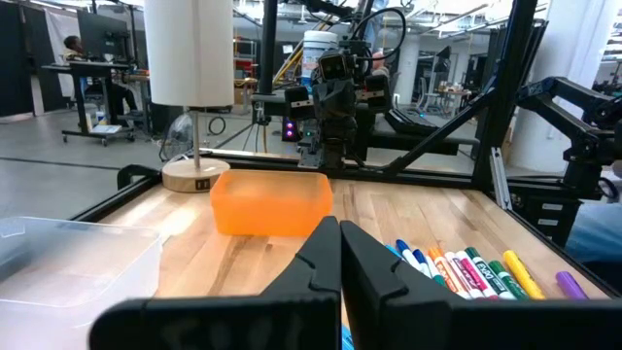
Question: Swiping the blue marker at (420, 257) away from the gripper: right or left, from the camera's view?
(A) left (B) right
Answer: B

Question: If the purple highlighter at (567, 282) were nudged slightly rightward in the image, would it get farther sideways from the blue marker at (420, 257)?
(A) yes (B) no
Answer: A

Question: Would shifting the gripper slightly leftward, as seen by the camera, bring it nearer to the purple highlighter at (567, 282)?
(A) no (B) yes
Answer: A

